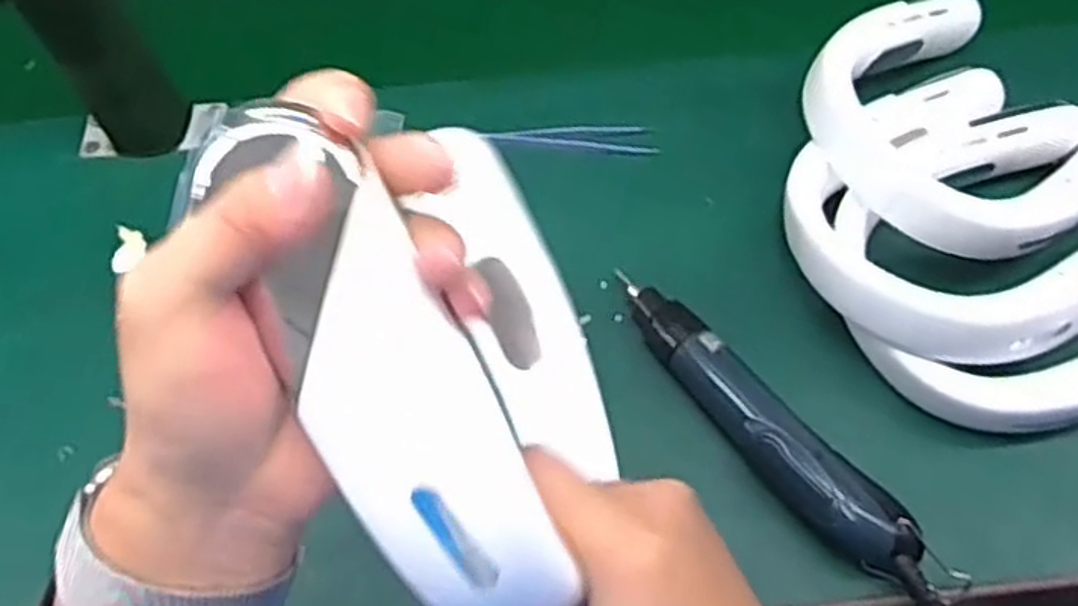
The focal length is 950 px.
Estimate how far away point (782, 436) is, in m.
0.529
